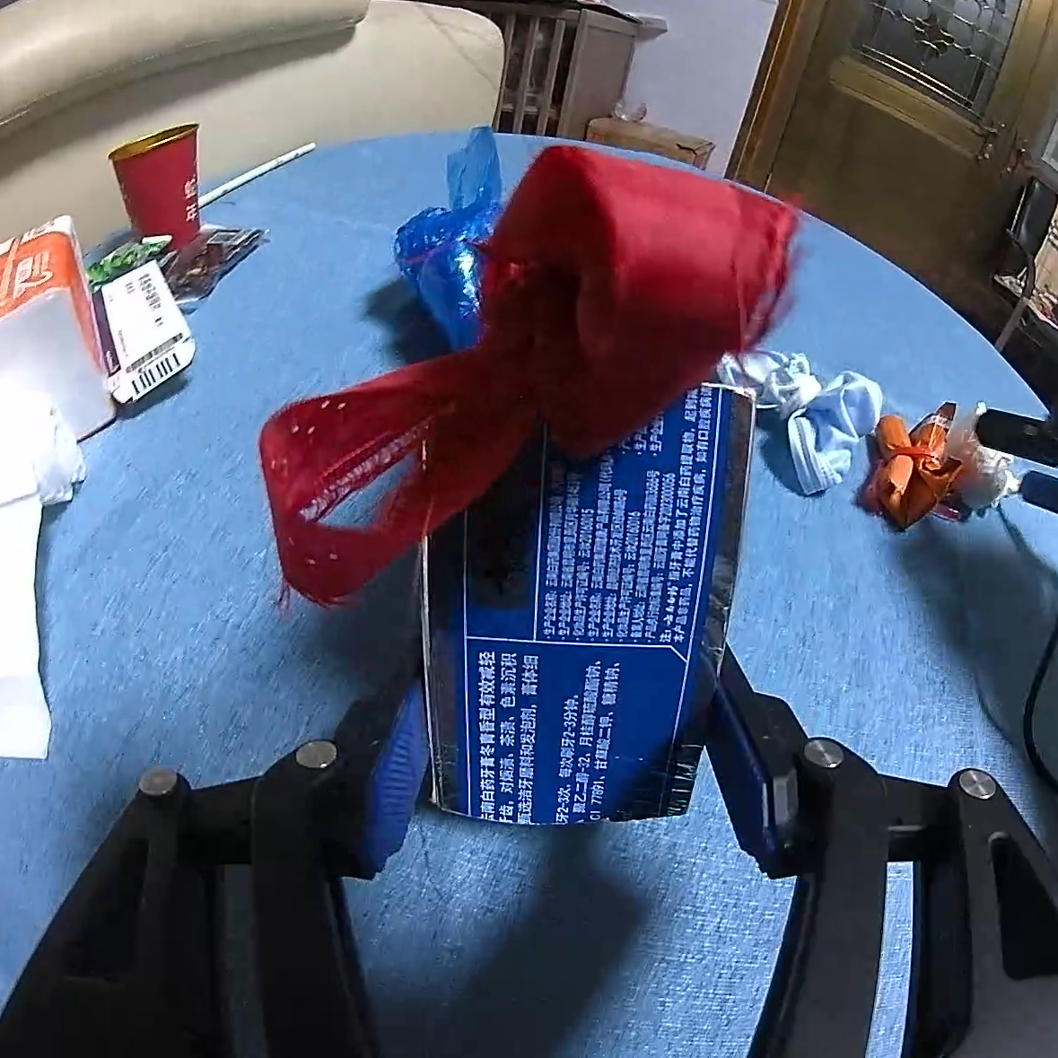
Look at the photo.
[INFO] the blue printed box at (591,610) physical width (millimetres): 55
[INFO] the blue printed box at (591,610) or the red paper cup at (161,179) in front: blue printed box
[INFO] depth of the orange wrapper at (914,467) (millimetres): 215
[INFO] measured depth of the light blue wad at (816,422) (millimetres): 224
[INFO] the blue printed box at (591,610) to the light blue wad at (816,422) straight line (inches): 7.0
